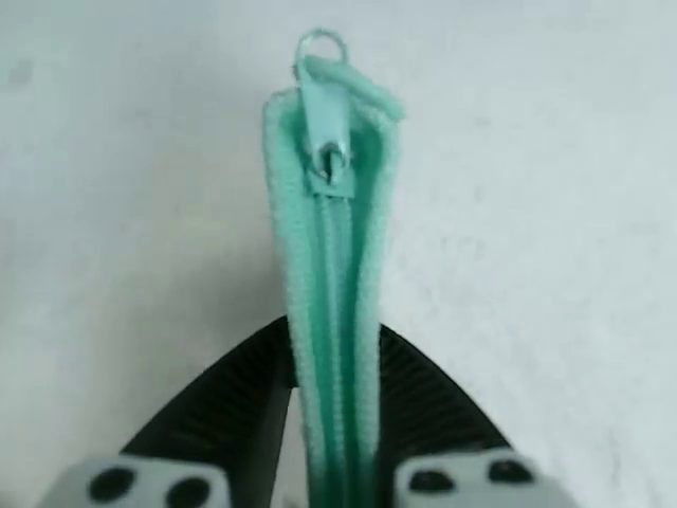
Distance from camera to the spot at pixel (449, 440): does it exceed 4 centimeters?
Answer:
Yes
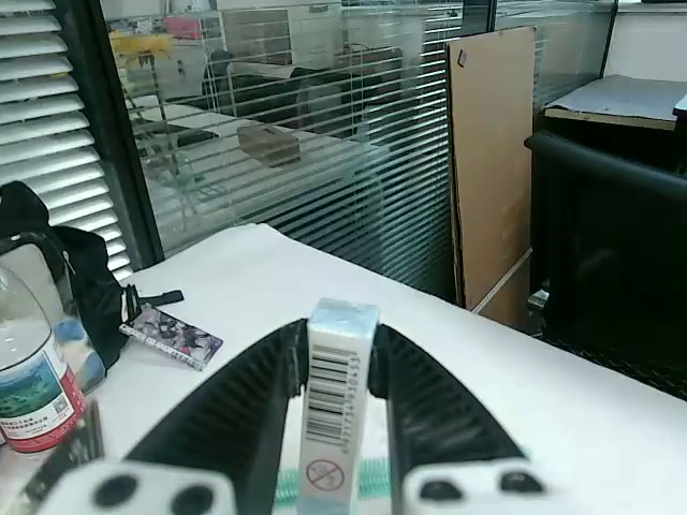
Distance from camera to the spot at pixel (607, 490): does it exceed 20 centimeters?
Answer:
Yes
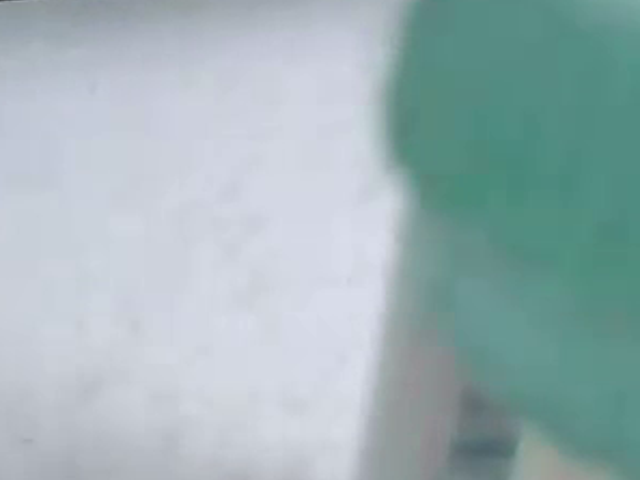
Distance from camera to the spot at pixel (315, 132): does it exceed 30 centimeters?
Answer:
Yes
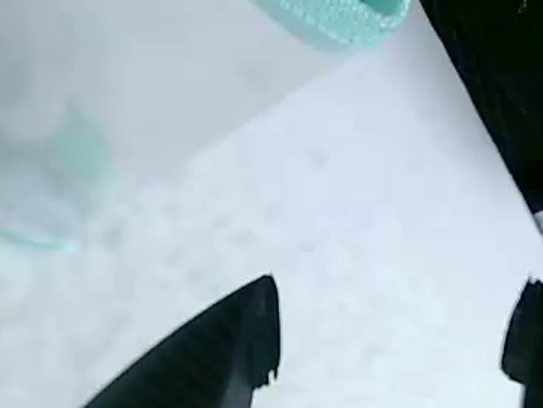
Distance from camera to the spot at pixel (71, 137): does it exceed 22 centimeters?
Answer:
Yes
